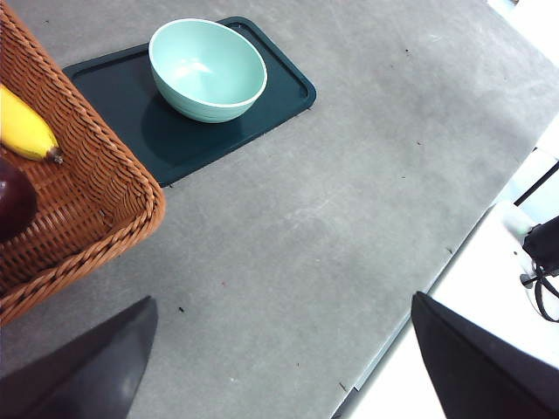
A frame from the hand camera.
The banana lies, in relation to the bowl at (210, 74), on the left side of it in the image.
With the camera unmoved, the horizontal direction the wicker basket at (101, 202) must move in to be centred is right.
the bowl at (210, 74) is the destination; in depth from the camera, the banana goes farther
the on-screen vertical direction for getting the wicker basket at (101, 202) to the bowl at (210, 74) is up
